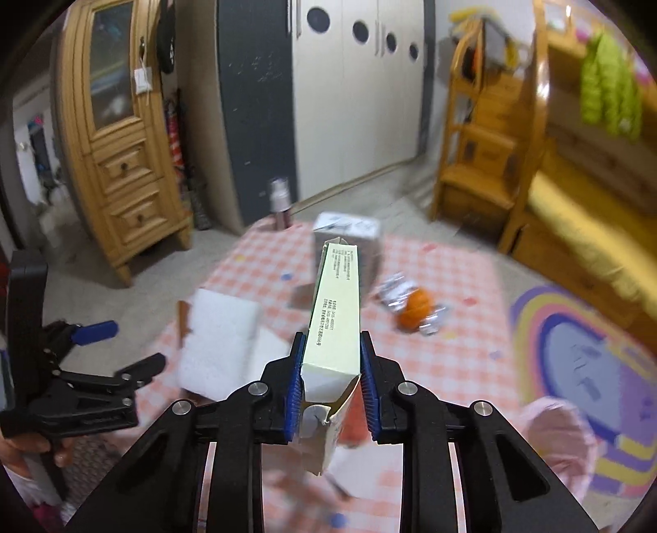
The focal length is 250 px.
The estimated depth of the orange located at (416, 308) from the camera is 271 millimetres.
In this image, the depth of the point at (527, 208) is roughly 903 millimetres.
Between the point at (395, 209) and the long green-and-cream carton located at (334, 311), the one lying at greater depth is the point at (395, 209).
The segment joining the point at (527, 208) and the point at (421, 412) has a length of 1287 millimetres.
Of the point at (371, 280) and the point at (325, 232), the more remote from the camera is the point at (371, 280).
The distance between the camera and the point at (506, 187) comes out to 1136 millimetres.
The camera is separated from the point at (421, 412) by 62 millimetres.
